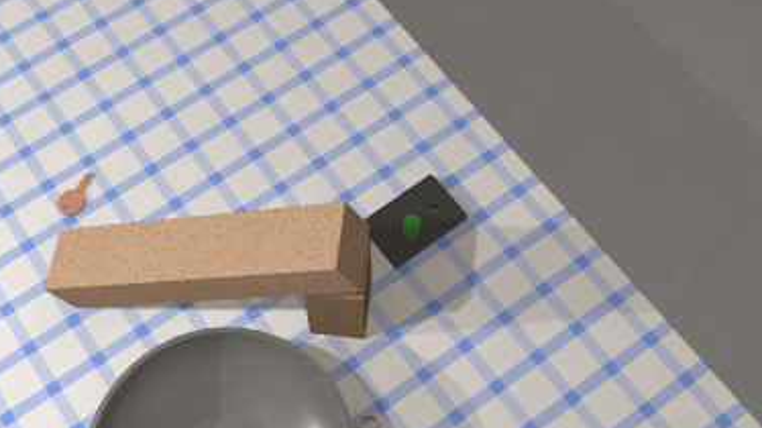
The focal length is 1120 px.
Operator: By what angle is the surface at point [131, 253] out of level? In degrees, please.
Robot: 24 degrees
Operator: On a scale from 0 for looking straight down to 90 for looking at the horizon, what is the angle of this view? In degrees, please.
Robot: 25 degrees
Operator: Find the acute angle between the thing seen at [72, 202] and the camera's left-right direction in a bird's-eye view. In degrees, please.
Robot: 83 degrees
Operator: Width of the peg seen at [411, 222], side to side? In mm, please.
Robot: 14 mm
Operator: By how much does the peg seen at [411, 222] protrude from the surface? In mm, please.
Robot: 17 mm
